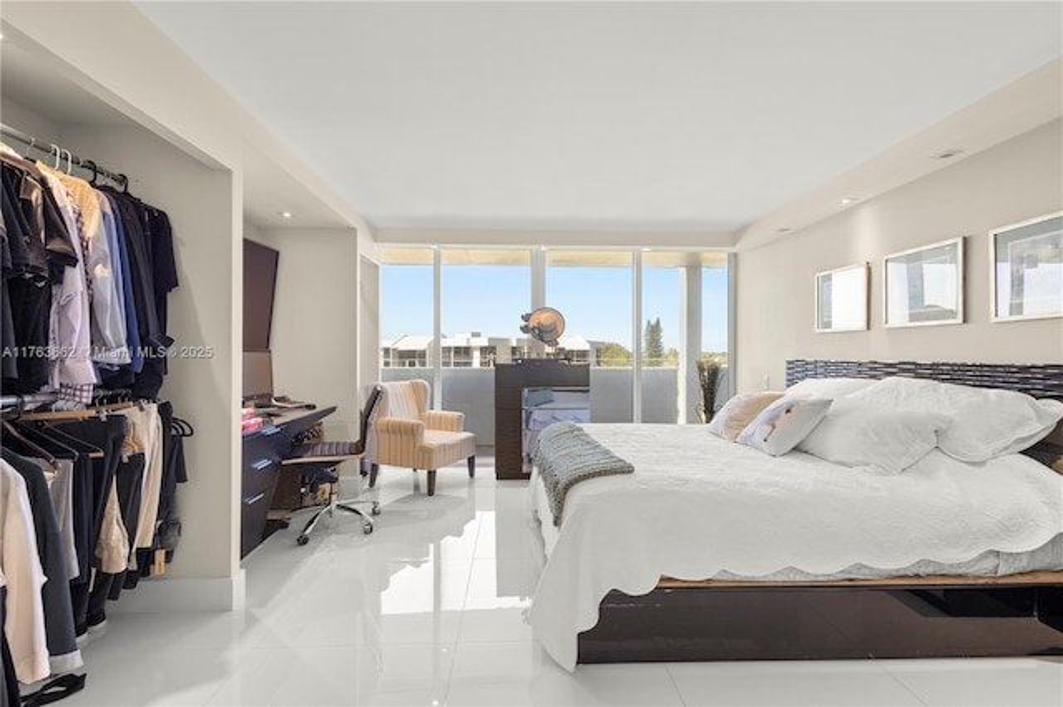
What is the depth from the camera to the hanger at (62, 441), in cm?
208.4
